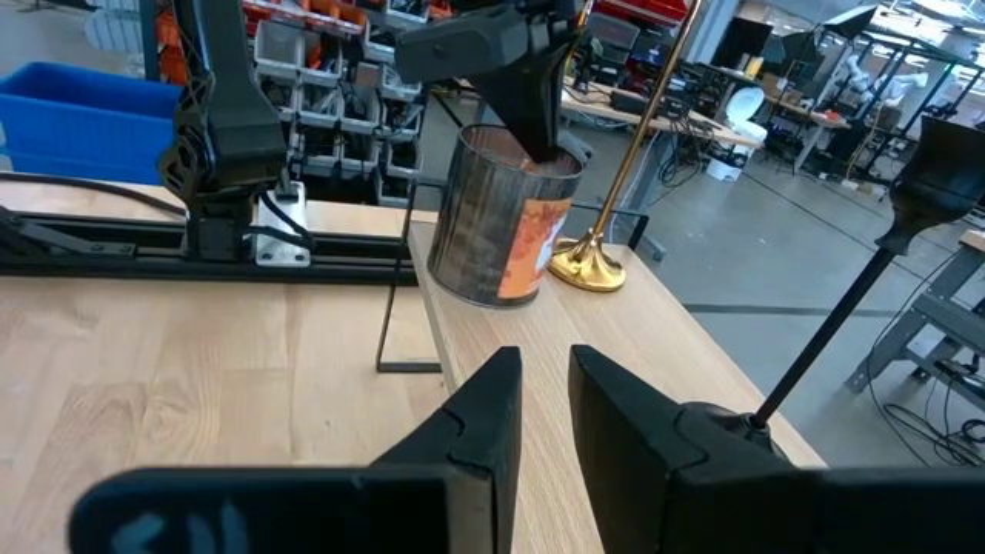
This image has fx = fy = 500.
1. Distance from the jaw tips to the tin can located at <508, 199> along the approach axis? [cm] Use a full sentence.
The remaining forward travel before the fingers are even with the tin can located at <508, 199> is 16.6 centimeters.
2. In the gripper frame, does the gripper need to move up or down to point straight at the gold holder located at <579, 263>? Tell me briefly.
You'd move down.
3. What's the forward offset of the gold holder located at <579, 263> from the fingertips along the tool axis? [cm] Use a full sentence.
Projected onto the approach axis, the distance from the fingertips to the gold holder located at <579, 263> comes to 24.6 centimeters.
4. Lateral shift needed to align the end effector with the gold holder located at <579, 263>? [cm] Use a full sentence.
The side-to-side move that centers the gripper on the gold holder located at <579, 263> is 5.1 centimeters to the right.
